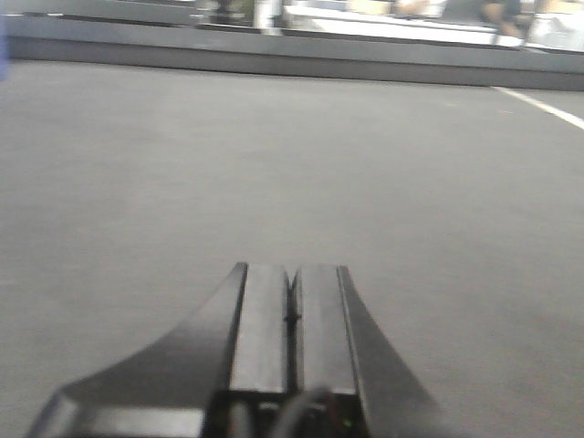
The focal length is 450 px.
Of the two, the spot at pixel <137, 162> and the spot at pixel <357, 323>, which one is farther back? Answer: spot at pixel <137, 162>
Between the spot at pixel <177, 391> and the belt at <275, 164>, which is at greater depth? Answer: belt at <275, 164>
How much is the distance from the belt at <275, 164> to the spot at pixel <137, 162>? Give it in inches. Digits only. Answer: 6
